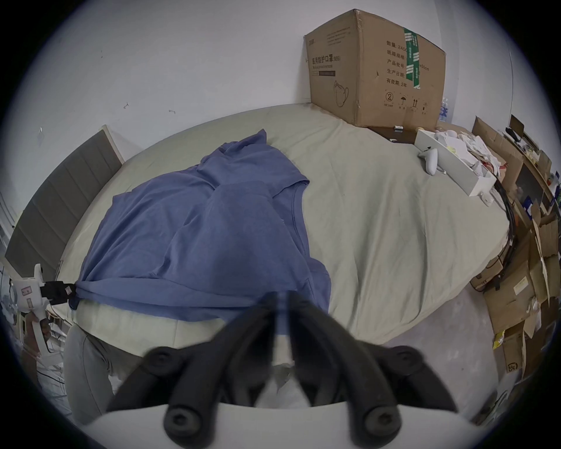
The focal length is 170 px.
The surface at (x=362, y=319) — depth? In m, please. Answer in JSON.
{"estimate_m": 0.153}

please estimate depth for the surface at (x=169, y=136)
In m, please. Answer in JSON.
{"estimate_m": 0.878}

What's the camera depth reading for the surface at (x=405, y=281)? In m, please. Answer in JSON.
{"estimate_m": 0.168}

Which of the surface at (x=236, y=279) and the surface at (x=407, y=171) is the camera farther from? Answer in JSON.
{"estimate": "surface at (x=407, y=171)"}

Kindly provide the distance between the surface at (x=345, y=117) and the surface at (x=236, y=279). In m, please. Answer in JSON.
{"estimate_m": 0.732}

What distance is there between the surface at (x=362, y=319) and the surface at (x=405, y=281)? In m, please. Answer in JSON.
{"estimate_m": 0.080}

